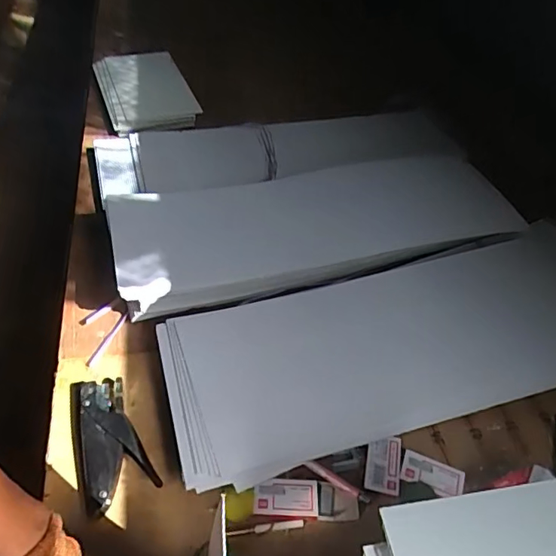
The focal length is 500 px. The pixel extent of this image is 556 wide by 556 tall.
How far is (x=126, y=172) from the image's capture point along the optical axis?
0.955 metres

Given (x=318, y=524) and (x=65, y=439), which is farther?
(x=65, y=439)

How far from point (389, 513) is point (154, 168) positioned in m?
0.899

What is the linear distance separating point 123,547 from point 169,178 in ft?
2.516

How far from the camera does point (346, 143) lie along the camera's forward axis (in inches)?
43.94

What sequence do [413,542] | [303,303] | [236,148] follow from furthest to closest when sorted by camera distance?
[236,148]
[303,303]
[413,542]

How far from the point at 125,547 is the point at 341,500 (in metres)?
0.232

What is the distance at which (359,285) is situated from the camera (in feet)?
2.405

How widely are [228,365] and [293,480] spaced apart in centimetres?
16.6

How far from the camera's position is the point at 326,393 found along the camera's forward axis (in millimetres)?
646

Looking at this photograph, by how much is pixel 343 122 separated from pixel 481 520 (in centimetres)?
94.6

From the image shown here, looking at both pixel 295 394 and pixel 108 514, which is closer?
pixel 108 514

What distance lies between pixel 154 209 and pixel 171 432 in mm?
386

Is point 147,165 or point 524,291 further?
point 147,165

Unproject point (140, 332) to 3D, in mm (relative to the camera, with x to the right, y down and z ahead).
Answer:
(-193, 76, 709)

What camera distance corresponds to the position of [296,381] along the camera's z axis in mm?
657

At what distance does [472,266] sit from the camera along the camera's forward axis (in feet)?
2.453

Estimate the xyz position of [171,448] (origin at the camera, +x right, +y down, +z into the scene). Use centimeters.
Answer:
(-12.4, 19.8, 59.2)

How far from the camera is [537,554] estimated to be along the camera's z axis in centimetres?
36.0

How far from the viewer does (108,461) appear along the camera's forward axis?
561mm

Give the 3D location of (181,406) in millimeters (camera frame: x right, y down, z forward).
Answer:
(-112, 150, 594)

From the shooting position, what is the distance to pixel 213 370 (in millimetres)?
647

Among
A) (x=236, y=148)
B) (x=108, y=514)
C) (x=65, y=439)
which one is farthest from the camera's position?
(x=236, y=148)
